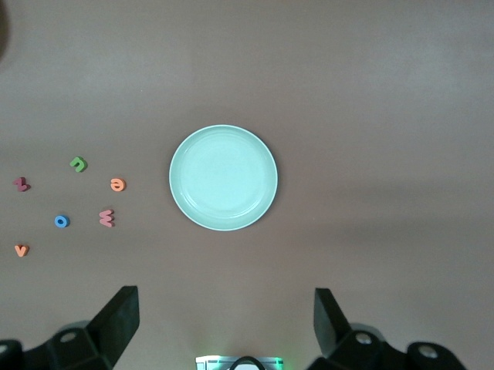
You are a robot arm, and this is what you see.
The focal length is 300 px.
Question: How far is the blue plate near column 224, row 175 in front of your fingers, counting only the gripper's forward direction? Tell me briefly.
Answer: 40.6 centimetres along the approach axis.

Question: How much lateral travel brings the tool tip in line with the blue plate? Tell me briefly.
Answer: 3.2 centimetres left, more or less.

Question: How much higher or lower than the tool line is the blue plate, as seen by the wrist camera? Answer in a sentence.
Answer: The blue plate is 3.3 centimetres up.

